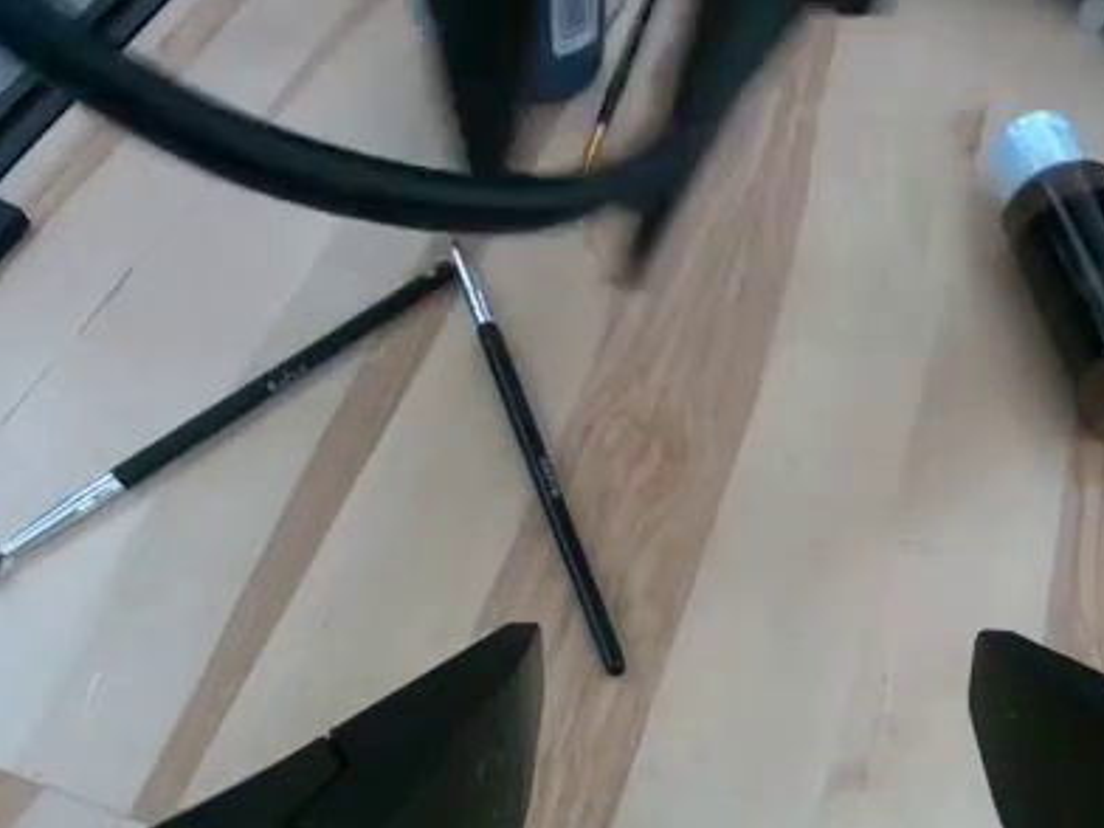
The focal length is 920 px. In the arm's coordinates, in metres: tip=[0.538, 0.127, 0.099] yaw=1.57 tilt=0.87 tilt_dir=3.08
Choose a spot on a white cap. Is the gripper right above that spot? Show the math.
White cap: at (1037, 150)
Where the gripper would land: (684, 826)
Gap right in the image ≈ 0.101 m
Gap up in the image ≈ 0.185 m
Image right, in the arm's axes = (cos(yaw), sin(yaw)) = (cos(1.57), sin(1.57)) = (0.001, 1.000)
Image up, in the arm's axes = (-sin(yaw), cos(yaw)) = (-1.000, 0.001)
Move = gap right * image right + gap up * image up = 0.101 * (0.001, 1.000) + 0.185 * (-1.000, 0.001) = (-0.185, 0.101) m
New position = tip + move = (0.538, 0.127) + (-0.185, 0.101) = (0.353, 0.228) m
Distance to move = sqrt((-0.185)^2 + 0.101^2) = 0.211 m
Lined up (within 0.02 m)? 0.211 >= 0.02, so no
